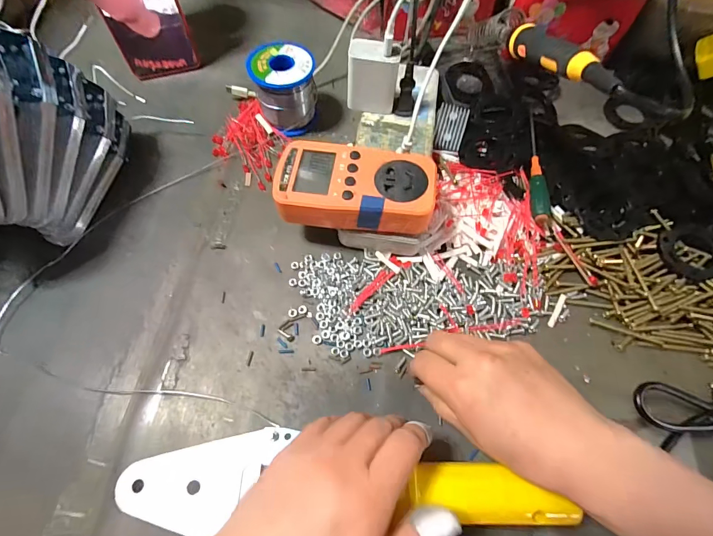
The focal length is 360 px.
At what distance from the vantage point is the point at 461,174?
14.18 inches

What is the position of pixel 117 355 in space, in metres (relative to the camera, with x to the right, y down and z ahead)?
(-0.189, 0.068, 0.286)

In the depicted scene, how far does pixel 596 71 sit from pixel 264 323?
0.290 meters

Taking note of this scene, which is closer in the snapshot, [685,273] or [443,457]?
[443,457]

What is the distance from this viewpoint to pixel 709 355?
0.298 meters

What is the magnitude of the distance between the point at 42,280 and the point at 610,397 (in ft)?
1.578

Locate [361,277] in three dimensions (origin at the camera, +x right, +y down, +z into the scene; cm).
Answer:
(0.4, 0.8, 31.4)

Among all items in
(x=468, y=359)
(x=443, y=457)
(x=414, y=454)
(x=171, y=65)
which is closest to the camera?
(x=414, y=454)

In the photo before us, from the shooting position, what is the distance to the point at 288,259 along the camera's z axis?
12.81 inches

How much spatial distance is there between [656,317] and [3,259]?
56.7cm

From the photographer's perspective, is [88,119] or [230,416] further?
[88,119]

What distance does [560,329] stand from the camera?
30.6 centimetres

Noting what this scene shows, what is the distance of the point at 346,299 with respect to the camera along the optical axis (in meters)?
0.306

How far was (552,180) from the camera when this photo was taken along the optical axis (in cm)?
35.1

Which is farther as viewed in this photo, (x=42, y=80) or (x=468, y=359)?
(x=42, y=80)

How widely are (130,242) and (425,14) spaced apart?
0.371 metres

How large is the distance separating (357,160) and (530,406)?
213mm

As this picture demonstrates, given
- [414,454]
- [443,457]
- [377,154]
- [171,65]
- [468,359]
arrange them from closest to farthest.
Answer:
[414,454]
[468,359]
[443,457]
[377,154]
[171,65]

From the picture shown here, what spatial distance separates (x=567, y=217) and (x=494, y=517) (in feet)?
0.864

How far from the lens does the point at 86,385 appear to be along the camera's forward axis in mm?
274

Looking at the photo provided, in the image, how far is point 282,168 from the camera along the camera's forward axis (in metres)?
0.291

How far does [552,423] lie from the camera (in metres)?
0.195

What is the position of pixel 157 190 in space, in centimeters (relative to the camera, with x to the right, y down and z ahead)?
(-19.6, -7.7, 35.7)
